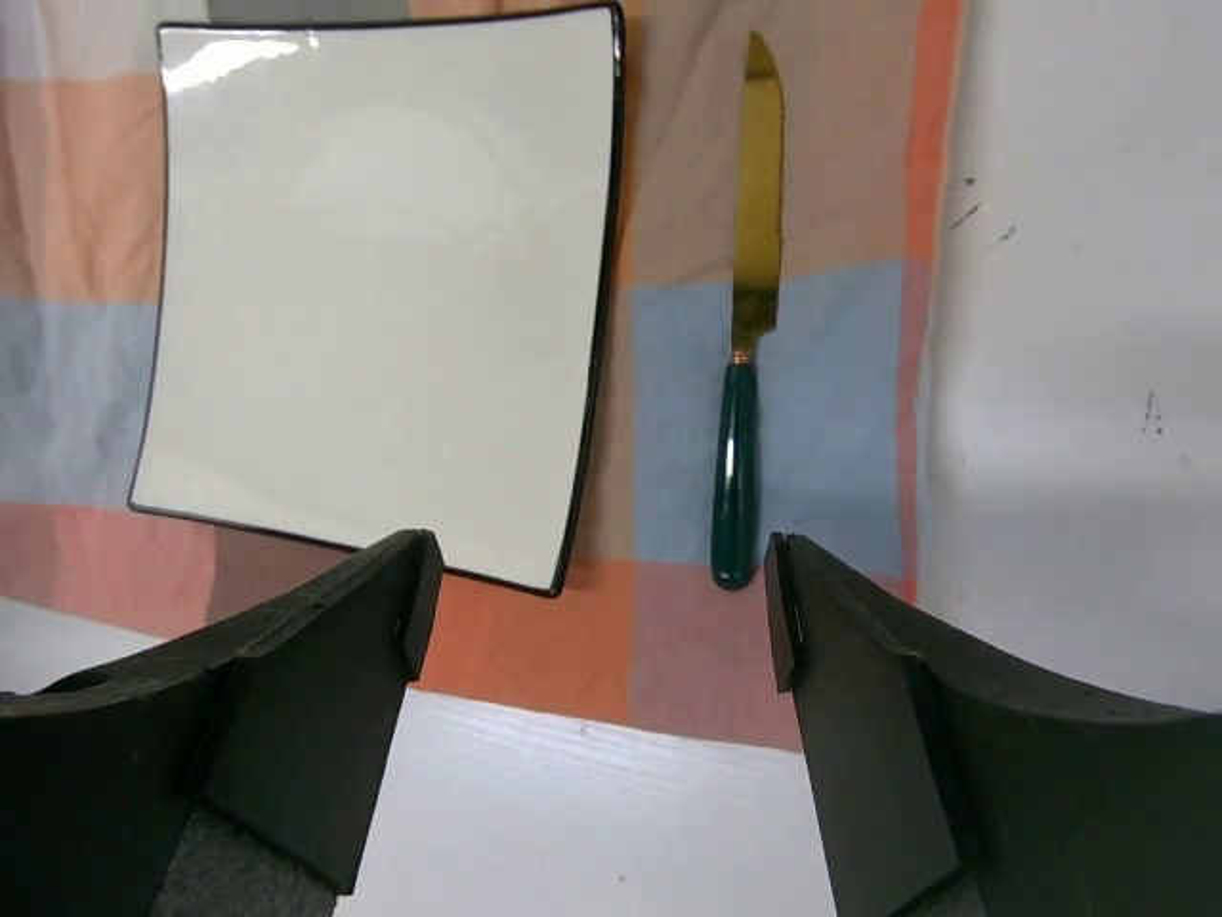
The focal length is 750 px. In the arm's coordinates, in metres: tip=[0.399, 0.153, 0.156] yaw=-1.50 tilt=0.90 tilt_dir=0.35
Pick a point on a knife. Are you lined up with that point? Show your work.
Knife: at (745, 383)
Going straight down, the gripper lands at: (729, 501)
Offset right in the picture ≈ 0.006 m
Offset up in the picture ≈ 0.042 m
Picture right, in the arm's axes = (cos(yaw), sin(yaw)) = (cos(-1.50), sin(-1.50)) = (0.071, -0.997)
Picture up, in the arm's axes = (-sin(yaw), cos(yaw)) = (0.997, 0.071)
Move = offset right * picture right + offset up * picture up = 0.006 * (0.071, -0.997) + 0.042 * (0.997, 0.071) = (0.042, -0.003) m
New position = tip + move = (0.399, 0.153) + (0.042, -0.003) = (0.441, 0.150) m
Distance to move = sqrt(0.042^2 + (-0.003)^2) = 0.042 m
Lined up (within 0.02 m)? 0.042 >= 0.02, so no
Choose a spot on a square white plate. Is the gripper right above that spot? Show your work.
Square white plate: at (382, 287)
Going straight down, the gripper lands at: (729, 501)
Offset right in the picture ≈ -0.142 m
Offset up in the picture ≈ 0.084 m
Picture right, in the arm's axes = (cos(yaw), sin(yaw)) = (cos(-1.50), sin(-1.50)) = (0.071, -0.997)
Picture up, in the arm's axes = (-sin(yaw), cos(yaw)) = (0.997, 0.071)
Move = offset right * picture right + offset up * picture up = -0.142 * (0.071, -0.997) + 0.084 * (0.997, 0.071) = (0.074, 0.148) m
New position = tip + move = (0.399, 0.153) + (0.074, 0.148) = (0.473, 0.301) m
Distance to move = sqrt(0.074^2 + 0.148^2) = 0.165 m
Lined up (within 0.02 m)? 0.165 >= 0.02, so no
